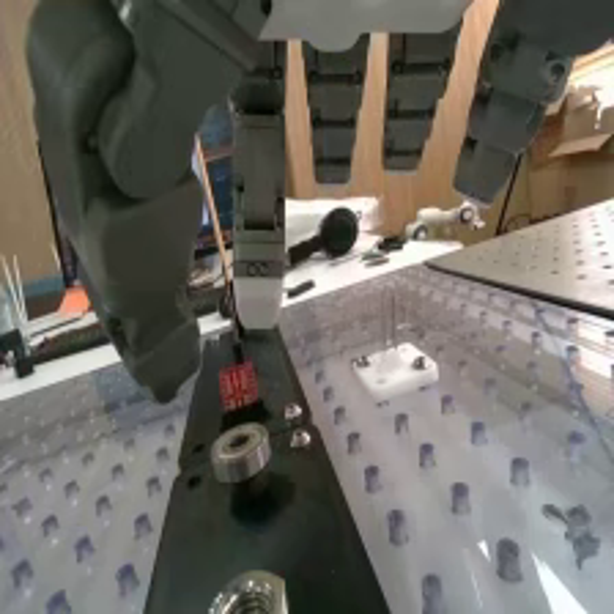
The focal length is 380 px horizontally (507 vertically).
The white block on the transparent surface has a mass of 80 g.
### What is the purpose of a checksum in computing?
A checksum is used to detect errors in data that has been stored or transmitted.

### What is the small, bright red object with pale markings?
It appears to be a small circuit board.

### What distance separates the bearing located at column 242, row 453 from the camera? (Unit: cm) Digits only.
14.1

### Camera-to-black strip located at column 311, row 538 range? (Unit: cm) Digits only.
12.3

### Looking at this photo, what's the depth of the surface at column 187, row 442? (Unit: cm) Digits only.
19.7

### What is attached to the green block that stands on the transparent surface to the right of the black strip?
The block is white, not green; small metal screws are attached to it.

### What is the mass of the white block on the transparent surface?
80 g.

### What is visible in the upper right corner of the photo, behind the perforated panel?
A cardboard box.

